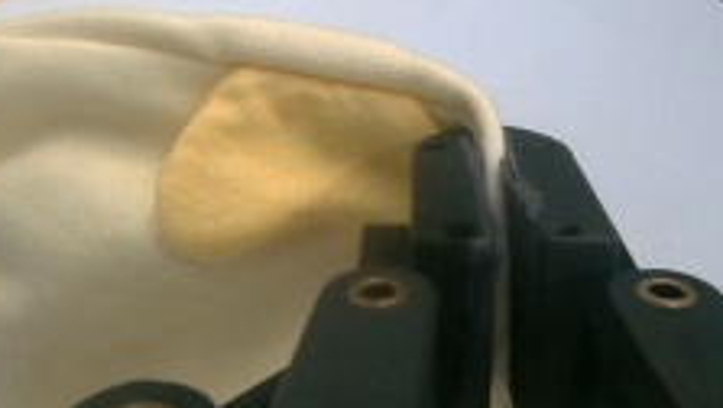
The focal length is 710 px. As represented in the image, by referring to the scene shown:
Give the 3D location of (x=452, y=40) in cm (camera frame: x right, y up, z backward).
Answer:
(4.5, 7.9, -34.5)

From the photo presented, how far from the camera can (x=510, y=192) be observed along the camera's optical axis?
0.101m

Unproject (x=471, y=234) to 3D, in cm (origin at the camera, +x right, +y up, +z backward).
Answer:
(1.4, -0.4, -8.9)

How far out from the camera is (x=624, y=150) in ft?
1.048

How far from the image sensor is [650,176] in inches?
12.23

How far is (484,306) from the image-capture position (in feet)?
0.289

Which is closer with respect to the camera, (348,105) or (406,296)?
(406,296)

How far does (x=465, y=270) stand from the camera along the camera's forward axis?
0.283 ft

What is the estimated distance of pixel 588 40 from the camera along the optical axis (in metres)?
0.376

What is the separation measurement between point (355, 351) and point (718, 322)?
0.039 meters

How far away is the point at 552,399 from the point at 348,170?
0.059 meters

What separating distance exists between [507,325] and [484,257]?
0.049ft

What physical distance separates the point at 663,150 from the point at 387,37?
0.464 ft

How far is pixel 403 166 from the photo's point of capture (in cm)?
12.8

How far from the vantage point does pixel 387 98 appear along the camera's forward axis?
124 millimetres

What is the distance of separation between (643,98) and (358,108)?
271mm

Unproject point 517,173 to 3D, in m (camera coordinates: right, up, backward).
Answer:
(0.023, 0.005, -0.104)

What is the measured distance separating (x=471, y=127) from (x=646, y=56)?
30.5cm

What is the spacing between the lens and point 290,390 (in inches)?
2.57
